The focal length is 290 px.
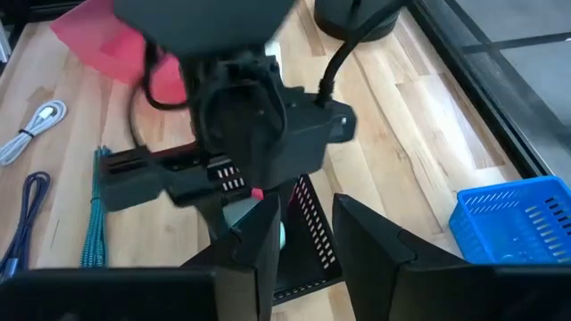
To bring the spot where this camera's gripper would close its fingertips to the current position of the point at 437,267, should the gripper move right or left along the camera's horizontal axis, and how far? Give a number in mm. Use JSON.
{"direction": "right", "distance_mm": 21}

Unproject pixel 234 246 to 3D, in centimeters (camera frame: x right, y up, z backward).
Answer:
(-1.1, -2.0, -6.7)

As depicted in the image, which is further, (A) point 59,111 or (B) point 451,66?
(B) point 451,66

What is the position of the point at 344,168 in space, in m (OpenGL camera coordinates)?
(0.079, -0.013, -0.380)

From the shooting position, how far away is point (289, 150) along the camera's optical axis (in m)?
0.151

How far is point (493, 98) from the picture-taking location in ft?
1.362

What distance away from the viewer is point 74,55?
1.667 ft

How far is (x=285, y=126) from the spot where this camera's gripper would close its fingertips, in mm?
51

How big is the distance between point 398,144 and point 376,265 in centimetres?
35.5

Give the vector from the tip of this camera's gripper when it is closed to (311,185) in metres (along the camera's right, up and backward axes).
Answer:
(0.019, -0.010, -0.200)

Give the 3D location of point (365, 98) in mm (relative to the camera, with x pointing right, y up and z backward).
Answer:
(124, 92, -442)

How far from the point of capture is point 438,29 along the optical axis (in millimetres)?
500

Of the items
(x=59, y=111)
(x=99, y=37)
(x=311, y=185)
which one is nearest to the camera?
(x=311, y=185)

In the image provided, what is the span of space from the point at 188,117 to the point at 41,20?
0.415m

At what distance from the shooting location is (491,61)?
174.3 cm

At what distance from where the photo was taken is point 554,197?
1.000 feet

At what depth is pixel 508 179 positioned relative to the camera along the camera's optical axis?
14.38 inches

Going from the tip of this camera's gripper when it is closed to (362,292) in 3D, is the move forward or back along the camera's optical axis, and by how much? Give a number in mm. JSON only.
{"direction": "back", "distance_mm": 28}

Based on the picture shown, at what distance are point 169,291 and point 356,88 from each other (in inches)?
17.84

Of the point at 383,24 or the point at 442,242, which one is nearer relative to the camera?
the point at 442,242

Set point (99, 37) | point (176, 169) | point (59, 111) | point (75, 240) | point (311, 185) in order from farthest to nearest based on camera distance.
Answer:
point (99, 37)
point (59, 111)
point (75, 240)
point (311, 185)
point (176, 169)

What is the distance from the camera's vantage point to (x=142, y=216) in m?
0.351

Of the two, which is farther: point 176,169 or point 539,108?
point 539,108

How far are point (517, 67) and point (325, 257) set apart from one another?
6.767ft

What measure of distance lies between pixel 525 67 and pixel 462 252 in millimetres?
1981

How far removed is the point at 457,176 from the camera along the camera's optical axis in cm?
37.1

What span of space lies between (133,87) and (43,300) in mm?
492
